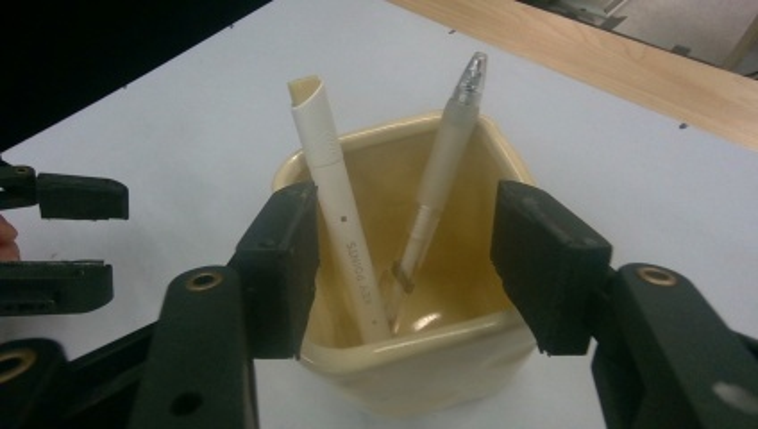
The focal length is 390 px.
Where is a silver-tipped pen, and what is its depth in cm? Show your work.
Location: (442, 168)
Opposite edges: (419, 184), (448, 194)
Apparent span = √((448 - 419)² + (194 - 184)²) = 31 px
Physical span ≈ 1.1 cm
Distance from the camera = focal length × physical span / apparent span = 390 × 1.1 / 31 = 13.8 cm
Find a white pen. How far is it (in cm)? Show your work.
Location: (335, 206)
Opposite edges: (323, 214), (356, 205)
Apparent span = √((356 - 323)² + (214 - 205)²) = 34 px
Physical span ≈ 1.2 cm
Distance from the camera = focal length × physical span / apparent span = 390 × 1.2 / 34 = 13.8 cm
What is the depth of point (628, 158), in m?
0.25
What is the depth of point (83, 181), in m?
0.21
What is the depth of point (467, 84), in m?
0.12
